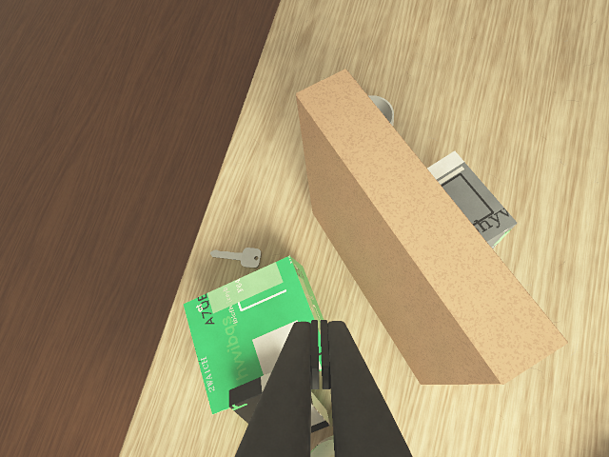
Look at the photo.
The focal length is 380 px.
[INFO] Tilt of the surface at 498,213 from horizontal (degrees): 0
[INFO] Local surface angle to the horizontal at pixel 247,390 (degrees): 33
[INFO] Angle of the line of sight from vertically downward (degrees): 22
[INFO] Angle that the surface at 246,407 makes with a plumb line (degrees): 34
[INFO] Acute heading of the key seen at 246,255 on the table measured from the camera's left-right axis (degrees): 9
